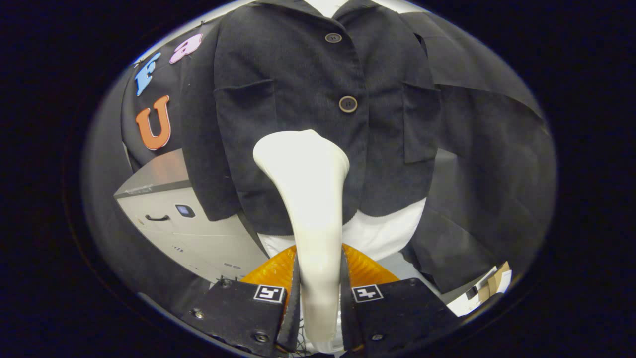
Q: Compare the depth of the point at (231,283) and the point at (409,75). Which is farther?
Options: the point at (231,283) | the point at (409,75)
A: the point at (409,75)
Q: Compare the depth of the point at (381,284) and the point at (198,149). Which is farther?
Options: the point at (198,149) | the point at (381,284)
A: the point at (198,149)
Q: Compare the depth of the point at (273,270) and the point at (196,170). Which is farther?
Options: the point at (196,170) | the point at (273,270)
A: the point at (196,170)
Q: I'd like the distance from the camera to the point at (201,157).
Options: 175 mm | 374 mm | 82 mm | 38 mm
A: 175 mm
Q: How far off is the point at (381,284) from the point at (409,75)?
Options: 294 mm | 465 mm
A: 294 mm
